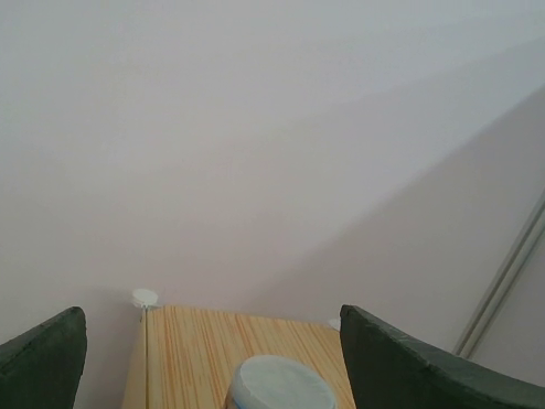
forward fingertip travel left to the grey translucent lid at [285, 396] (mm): 20
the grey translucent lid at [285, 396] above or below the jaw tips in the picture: below
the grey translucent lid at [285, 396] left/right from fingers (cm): right 4.1
